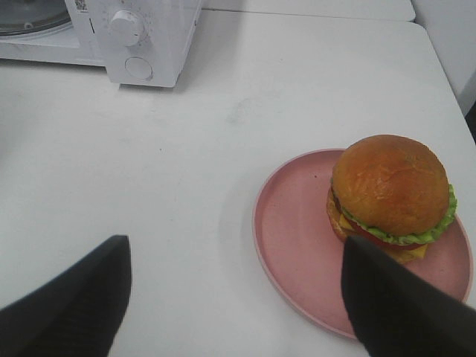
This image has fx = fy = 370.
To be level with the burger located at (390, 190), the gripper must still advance 175 mm.
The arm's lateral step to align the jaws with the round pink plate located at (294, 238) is 61 mm right.
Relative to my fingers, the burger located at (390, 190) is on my right.
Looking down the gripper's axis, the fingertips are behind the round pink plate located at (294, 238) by 222 mm.
